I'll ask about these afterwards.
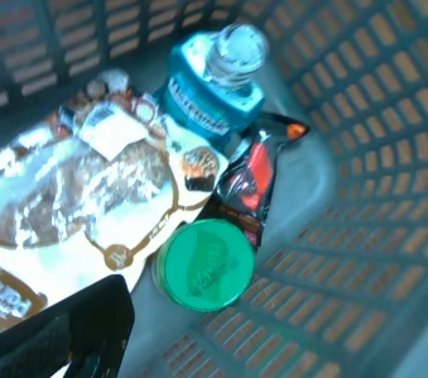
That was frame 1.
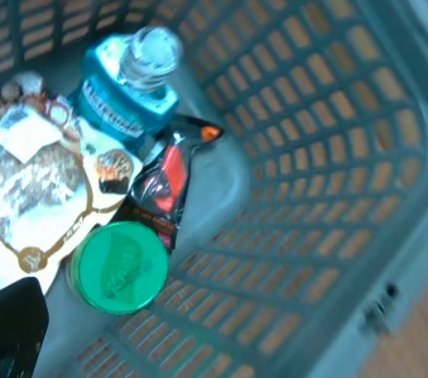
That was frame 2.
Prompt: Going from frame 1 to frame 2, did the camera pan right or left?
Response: right

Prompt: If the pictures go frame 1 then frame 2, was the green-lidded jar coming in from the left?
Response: no

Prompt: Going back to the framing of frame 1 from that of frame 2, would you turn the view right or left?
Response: left

